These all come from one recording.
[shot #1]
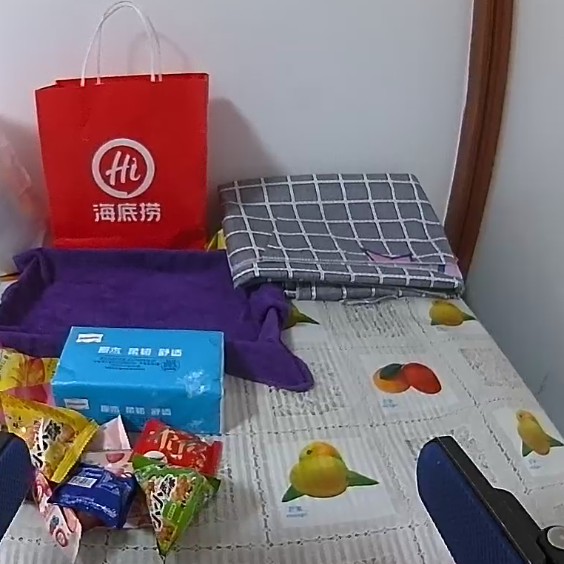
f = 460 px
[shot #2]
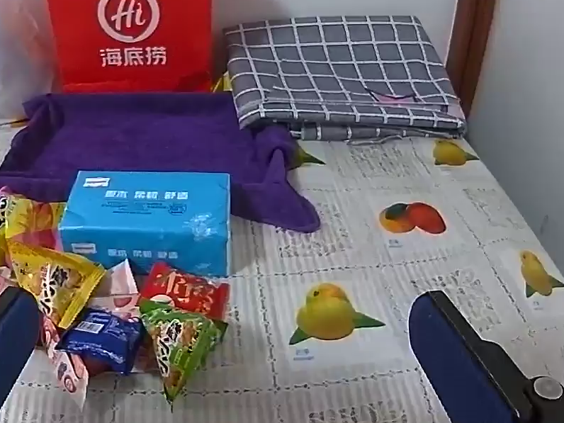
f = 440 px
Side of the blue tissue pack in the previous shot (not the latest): left.
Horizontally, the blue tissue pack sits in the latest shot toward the left.
